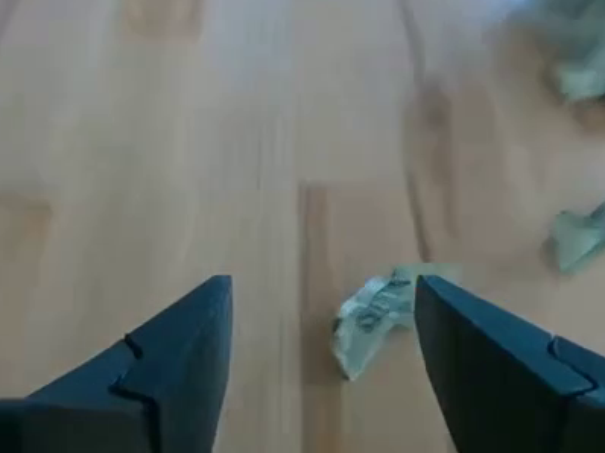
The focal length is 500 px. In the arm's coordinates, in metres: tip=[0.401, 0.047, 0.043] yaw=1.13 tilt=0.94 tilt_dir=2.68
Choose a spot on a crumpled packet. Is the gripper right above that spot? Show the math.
Crumpled packet: at (371, 316)
Where the gripper would land: (318, 372)
Gap right in the image ~ 0.017 m
Gap up in the image ~ 0.016 m
Image right, in the arm's axes = (cos(yaw), sin(yaw)) = (cos(1.13), sin(1.13)) = (0.427, 0.904)
Image up, in the arm's axes = (-sin(yaw), cos(yaw)) = (-0.904, 0.427)
Move = gap right * image right + gap up * image up = 0.017 * (0.427, 0.904) + 0.016 * (-0.904, 0.427) = (-0.007, 0.022) m
New position = tip + move = (0.401, 0.047) + (-0.007, 0.022) = (0.394, 0.069) m
Length of the move = sqrt((-0.007)**2 + 0.022**2) = 0.023 m
Lined up (within 0.02 m)? 0.023 >= 0.02, so no
